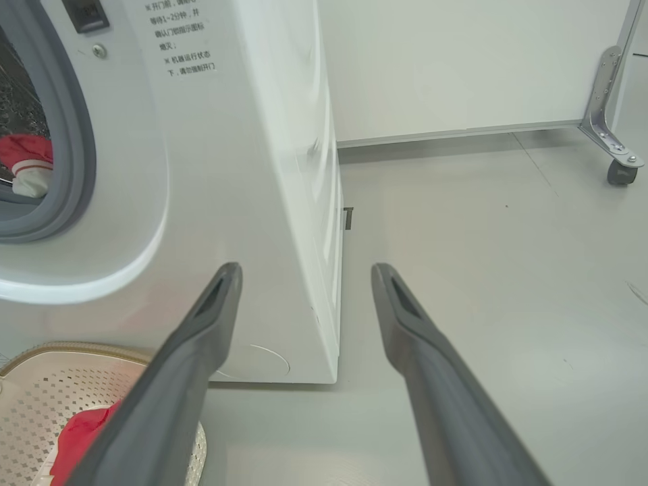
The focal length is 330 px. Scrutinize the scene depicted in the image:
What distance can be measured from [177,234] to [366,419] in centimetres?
34.9

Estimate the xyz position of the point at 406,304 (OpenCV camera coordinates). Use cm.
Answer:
(2.5, 1.9, 10.3)

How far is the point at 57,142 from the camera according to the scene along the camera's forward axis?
24.1 cm

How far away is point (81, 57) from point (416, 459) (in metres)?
0.509

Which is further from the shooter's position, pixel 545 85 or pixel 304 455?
pixel 545 85

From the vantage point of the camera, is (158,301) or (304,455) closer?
(158,301)

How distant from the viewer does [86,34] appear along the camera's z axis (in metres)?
0.200

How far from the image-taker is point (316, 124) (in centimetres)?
45.2

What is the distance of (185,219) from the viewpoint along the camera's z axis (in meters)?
0.268

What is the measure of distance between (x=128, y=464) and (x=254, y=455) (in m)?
0.446

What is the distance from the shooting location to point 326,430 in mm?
431

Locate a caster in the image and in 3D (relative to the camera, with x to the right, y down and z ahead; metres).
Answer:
(619, 169), at (0.607, -0.151, 0.728)

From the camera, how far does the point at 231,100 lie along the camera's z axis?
0.687 feet

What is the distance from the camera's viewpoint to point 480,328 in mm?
525

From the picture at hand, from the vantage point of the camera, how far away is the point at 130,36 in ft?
0.653

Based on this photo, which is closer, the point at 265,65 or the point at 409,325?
the point at 409,325

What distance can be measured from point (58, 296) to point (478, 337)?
1.887 feet

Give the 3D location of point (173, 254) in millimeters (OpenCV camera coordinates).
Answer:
(-141, 10, 294)
